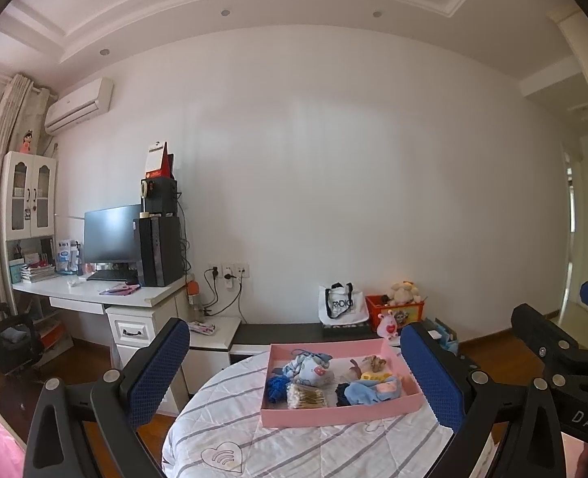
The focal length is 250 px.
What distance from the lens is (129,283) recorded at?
1348 mm

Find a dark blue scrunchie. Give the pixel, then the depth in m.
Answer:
(278, 386), 0.478 m

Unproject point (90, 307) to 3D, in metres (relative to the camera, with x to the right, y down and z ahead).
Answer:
(-1.148, 0.367, 1.083)

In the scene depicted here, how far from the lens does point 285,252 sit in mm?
1583

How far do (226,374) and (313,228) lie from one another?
1.120 meters

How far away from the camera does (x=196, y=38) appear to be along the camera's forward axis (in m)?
1.527

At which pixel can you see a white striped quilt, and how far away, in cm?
[313,461], 29.1 cm

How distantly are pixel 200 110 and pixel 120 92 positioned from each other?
36.47 inches

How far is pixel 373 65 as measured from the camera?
4.839ft

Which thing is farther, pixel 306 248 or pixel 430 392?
pixel 306 248

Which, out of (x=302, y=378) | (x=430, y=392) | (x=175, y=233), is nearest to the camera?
(x=430, y=392)

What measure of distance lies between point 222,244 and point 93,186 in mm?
1302

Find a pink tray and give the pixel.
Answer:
[335,417]

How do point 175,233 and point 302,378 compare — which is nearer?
point 302,378

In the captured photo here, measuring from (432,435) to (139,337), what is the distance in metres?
1.286

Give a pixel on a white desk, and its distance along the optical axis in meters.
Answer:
(102,295), 1.124 meters

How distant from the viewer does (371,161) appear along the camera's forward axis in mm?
1519

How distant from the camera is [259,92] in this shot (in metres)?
1.527

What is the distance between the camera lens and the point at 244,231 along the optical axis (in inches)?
62.47

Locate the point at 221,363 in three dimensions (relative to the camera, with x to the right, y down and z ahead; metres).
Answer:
(-0.395, 0.675, 1.258)

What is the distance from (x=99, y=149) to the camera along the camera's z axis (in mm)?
1626
